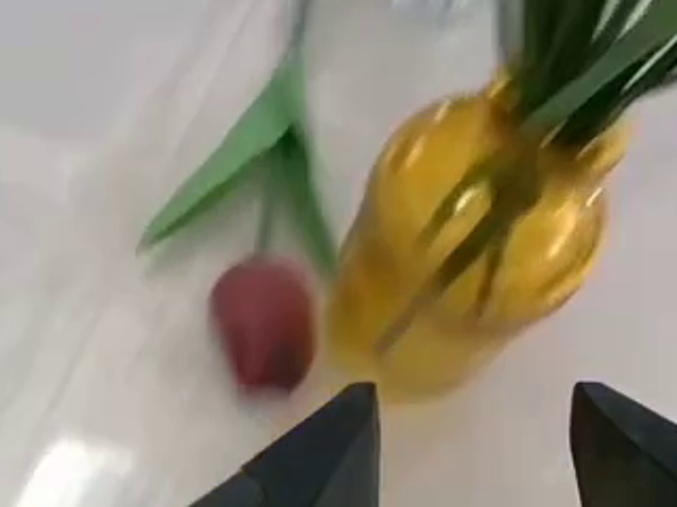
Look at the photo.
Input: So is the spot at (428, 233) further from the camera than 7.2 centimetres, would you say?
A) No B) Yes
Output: B) Yes
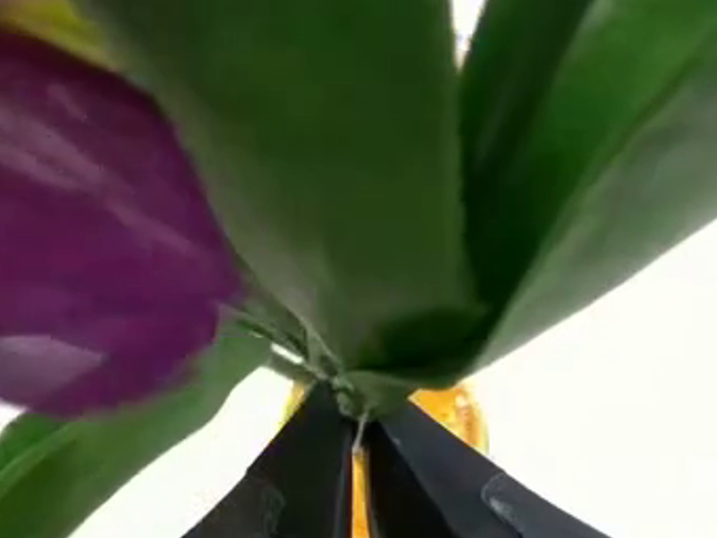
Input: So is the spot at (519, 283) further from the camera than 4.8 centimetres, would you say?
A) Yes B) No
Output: A) Yes
